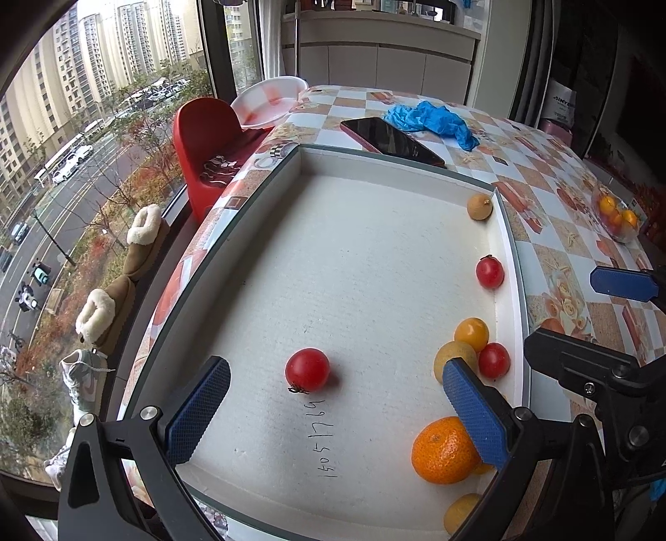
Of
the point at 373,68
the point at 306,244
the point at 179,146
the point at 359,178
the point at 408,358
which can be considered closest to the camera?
the point at 408,358

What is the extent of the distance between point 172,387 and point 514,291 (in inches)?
9.51

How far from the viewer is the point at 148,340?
0.153 meters

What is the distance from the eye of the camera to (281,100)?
103.3 cm

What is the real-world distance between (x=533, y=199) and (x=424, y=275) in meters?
0.243

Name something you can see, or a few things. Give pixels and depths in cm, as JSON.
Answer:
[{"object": "mandarin", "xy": [443, 451], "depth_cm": 9.3}, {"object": "red cherry tomato", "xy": [307, 370], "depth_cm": 12.5}, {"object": "white tray", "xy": [514, 266], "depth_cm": 15.6}]

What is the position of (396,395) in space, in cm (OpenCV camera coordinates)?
(3.5, 6.4, 13.7)

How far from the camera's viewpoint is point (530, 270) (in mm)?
194

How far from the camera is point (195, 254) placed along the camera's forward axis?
7.74 inches

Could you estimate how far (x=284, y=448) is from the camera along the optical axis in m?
0.119

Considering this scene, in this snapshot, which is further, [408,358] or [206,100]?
[206,100]

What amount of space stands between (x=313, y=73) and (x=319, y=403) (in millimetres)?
1709

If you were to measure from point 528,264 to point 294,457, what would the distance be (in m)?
0.252

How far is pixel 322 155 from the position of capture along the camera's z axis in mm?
242

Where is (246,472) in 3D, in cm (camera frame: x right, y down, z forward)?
(-5.0, 10.5, 10.9)

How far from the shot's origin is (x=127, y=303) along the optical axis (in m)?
0.561

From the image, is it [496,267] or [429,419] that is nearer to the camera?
[429,419]

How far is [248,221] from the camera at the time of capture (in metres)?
0.192
